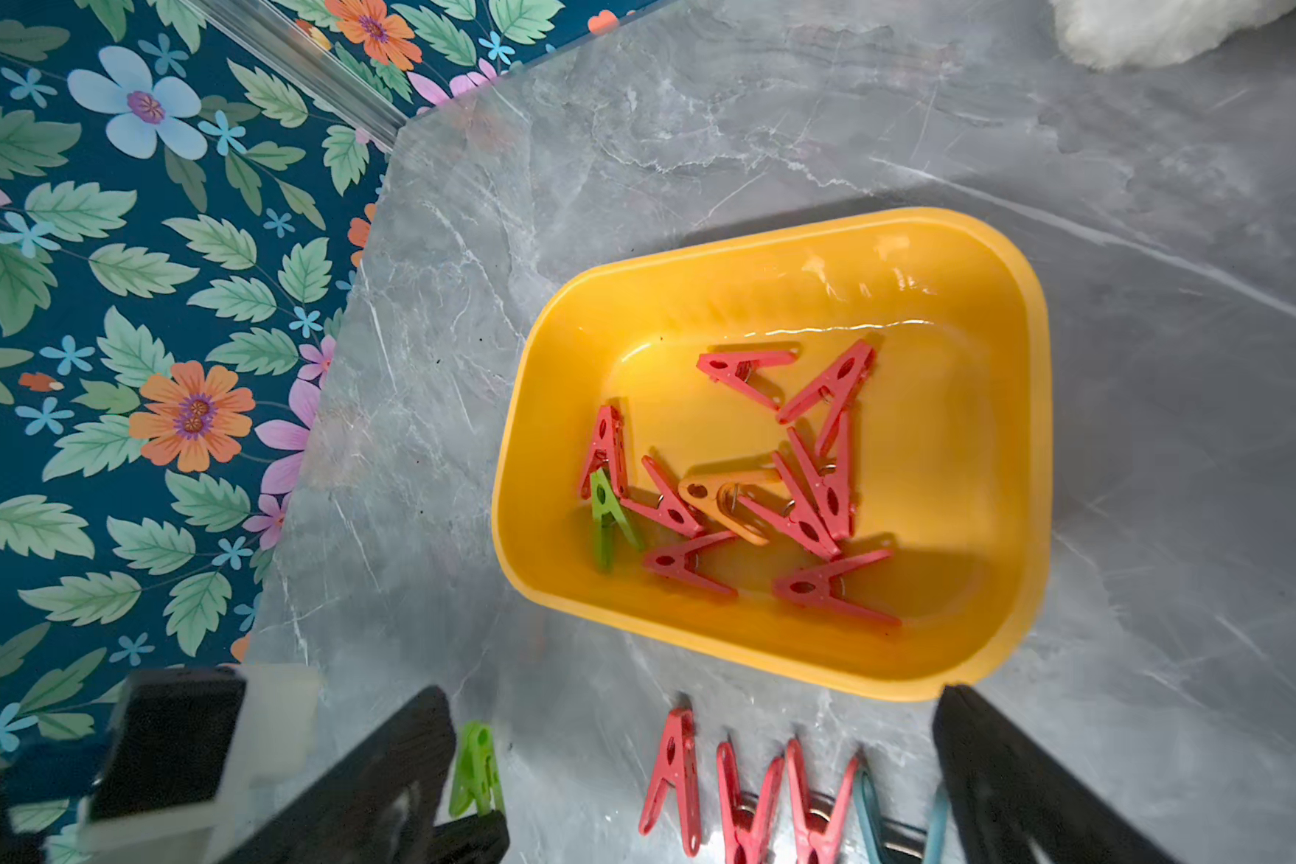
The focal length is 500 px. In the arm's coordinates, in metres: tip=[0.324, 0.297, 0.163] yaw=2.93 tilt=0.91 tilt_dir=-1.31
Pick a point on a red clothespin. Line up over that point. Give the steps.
Red clothespin: at (677, 775)
Going straight down, the gripper lands at: (815, 669)
Offset right in the image: about -0.088 m
Offset up in the image: about -0.054 m
Image right, in the arm's axes = (cos(yaw), sin(yaw)) = (cos(2.93), sin(2.93)) = (-0.978, 0.210)
Image up, in the arm's axes = (-sin(yaw), cos(yaw)) = (-0.210, -0.978)
Move = offset right * image right + offset up * image up = -0.088 * (-0.978, 0.210) + (-0.054) * (-0.210, -0.978) = (0.097, 0.034) m
Target = tip + move = (0.324, 0.297) + (0.097, 0.034) = (0.421, 0.331) m
Length of the move = sqrt(0.097^2 + 0.034^2) = 0.103 m
Lined up to begin with (within 0.02 m)? 0.103 >= 0.02, so no
